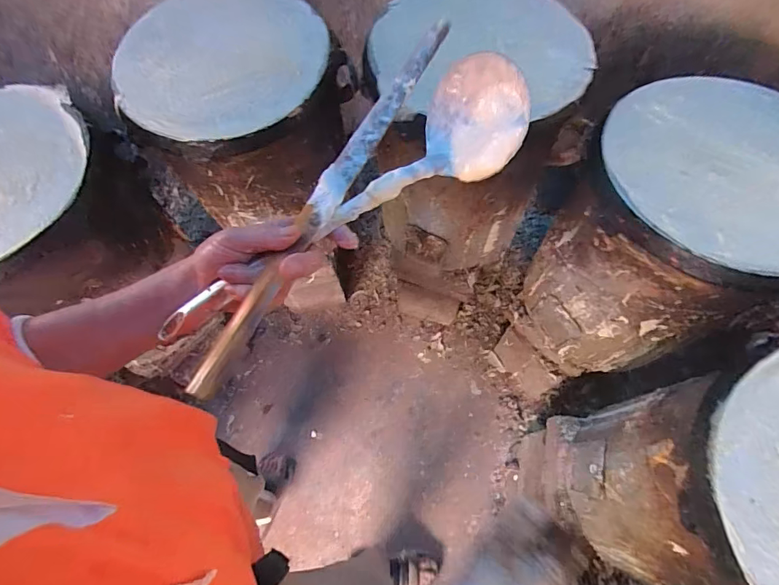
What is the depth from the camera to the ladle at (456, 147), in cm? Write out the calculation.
Opposite edges: (513, 63), (202, 399)
Physical size across the line of sight ≈ 36.1 cm
Size in pixels = √((513 − 202)² + (399 − 63)²) = 458 px
Focal length ≈ 430 px
Distance from the camera = focal length × physical size / size in pixels = 430 × 36.1 / 458 = 33.9 cm
